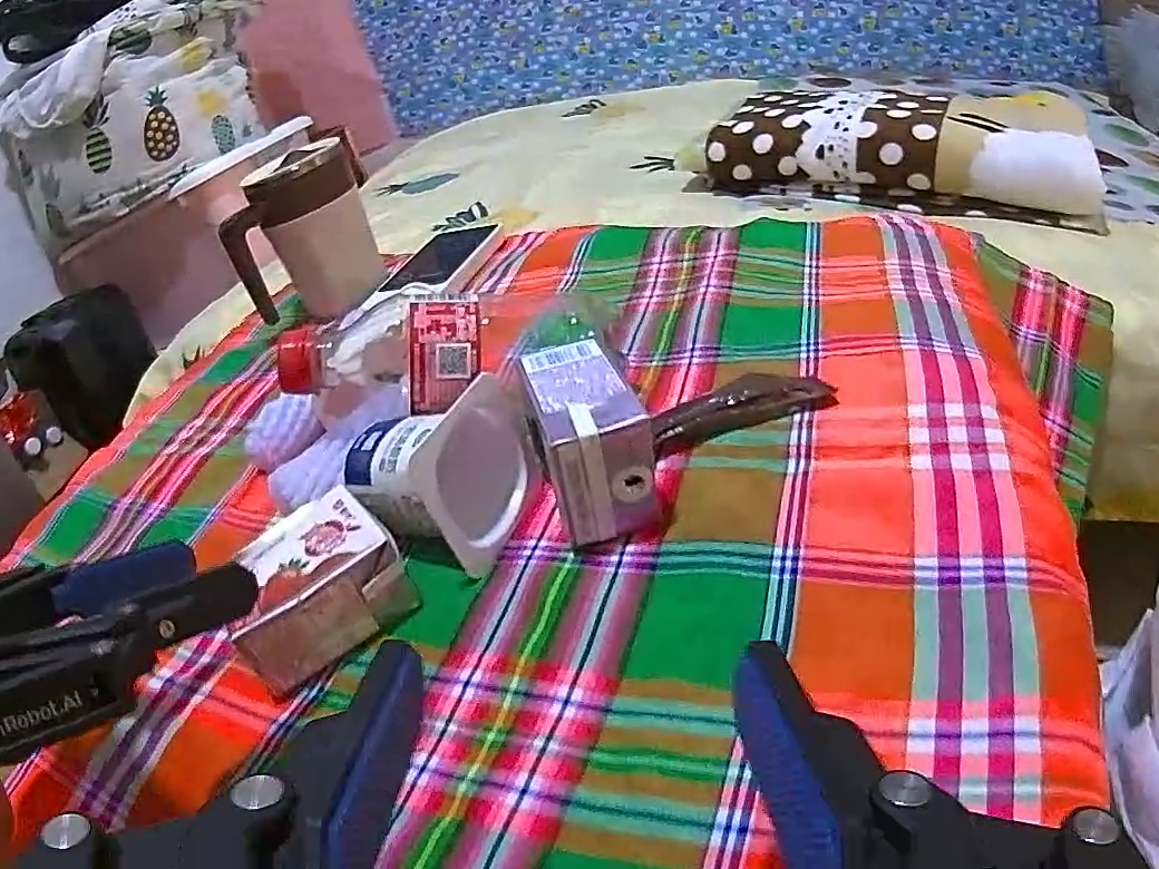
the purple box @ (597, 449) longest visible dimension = 3 in
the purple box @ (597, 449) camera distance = 9 in
